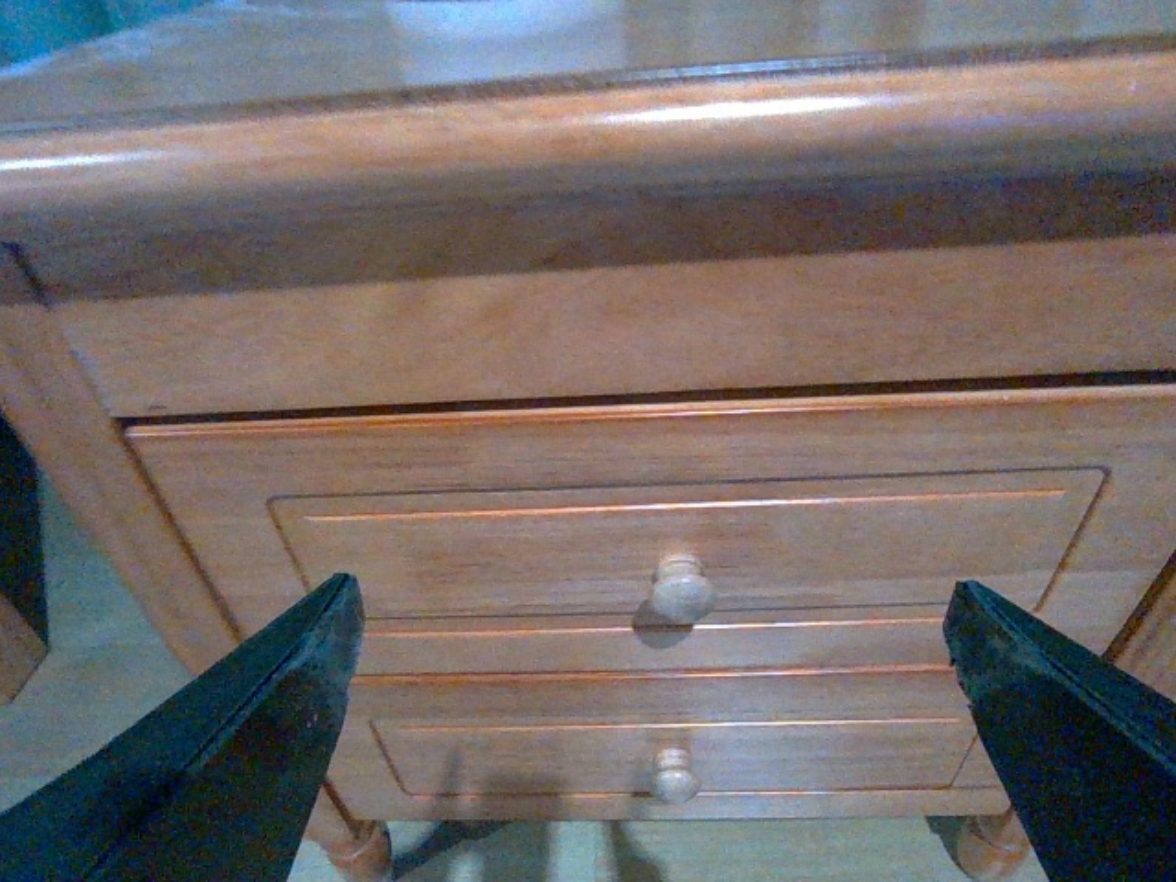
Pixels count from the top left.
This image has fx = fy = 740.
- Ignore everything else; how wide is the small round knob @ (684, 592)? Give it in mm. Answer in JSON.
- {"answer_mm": 21}
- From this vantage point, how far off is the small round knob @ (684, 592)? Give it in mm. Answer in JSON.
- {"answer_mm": 253}
